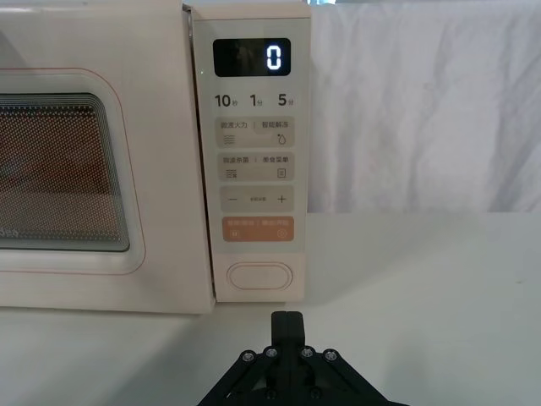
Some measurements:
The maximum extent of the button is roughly 57 mm.
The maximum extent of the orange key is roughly 58 mm.
